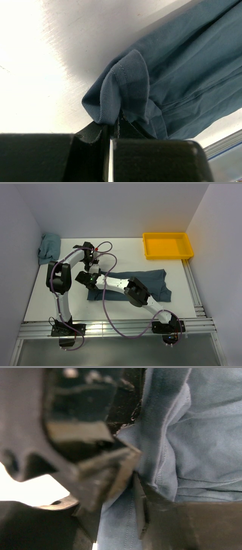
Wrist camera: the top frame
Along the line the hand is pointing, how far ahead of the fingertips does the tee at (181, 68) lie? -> Roughly 0.052 m
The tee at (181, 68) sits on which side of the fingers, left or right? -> Right
